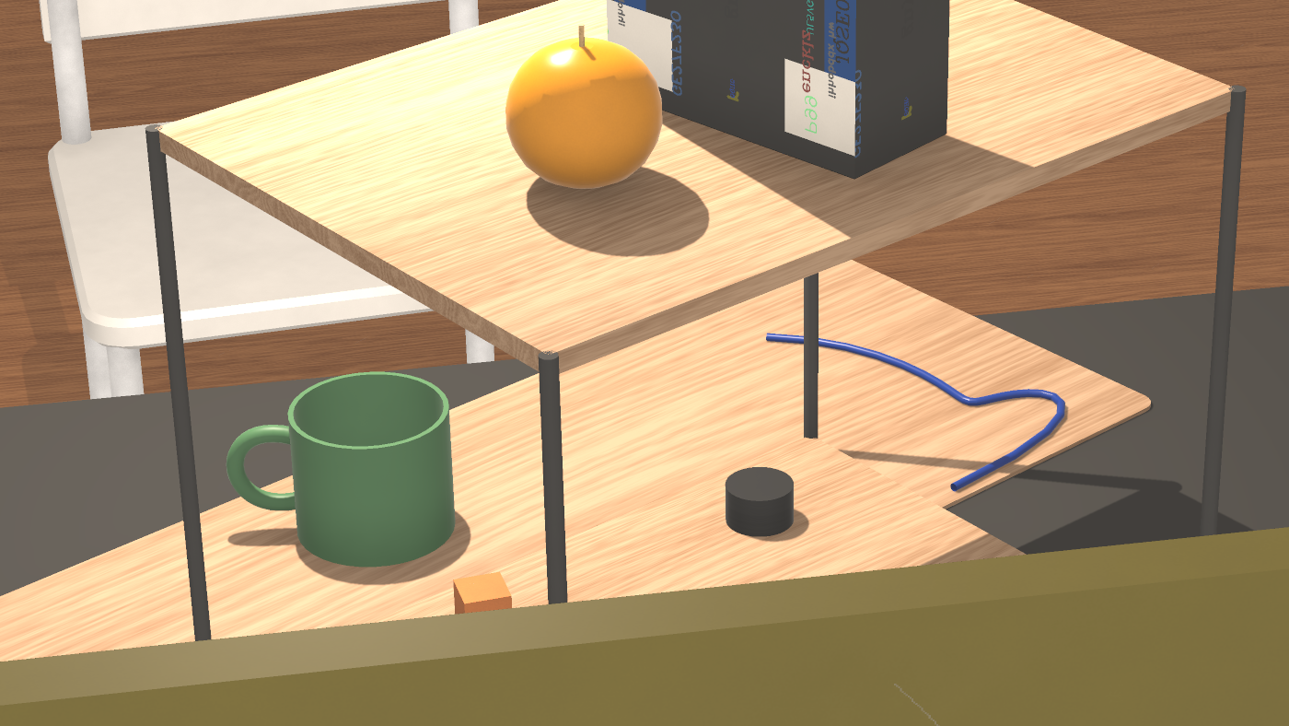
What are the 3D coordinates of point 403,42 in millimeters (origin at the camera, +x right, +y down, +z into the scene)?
(-328, -436, 4648)

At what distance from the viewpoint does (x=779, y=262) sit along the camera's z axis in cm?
147.8

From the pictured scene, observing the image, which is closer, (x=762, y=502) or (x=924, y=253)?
(x=762, y=502)

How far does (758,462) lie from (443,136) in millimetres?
432

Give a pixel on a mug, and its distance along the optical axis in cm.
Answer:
(362, 483), 187.1 cm

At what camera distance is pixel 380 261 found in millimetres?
1490

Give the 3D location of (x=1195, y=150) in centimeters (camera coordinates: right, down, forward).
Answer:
(69.2, -26.6, 428.1)

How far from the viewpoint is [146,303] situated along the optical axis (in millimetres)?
2939

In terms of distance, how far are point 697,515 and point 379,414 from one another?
0.192m

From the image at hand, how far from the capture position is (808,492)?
6.356ft

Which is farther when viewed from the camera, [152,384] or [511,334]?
[152,384]

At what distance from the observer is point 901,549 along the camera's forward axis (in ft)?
6.167

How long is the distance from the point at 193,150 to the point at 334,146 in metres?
0.066

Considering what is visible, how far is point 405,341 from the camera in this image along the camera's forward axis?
12.684 ft

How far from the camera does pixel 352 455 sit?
6.111ft

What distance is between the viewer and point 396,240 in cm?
150.6

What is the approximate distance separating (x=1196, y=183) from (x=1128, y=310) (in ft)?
6.818
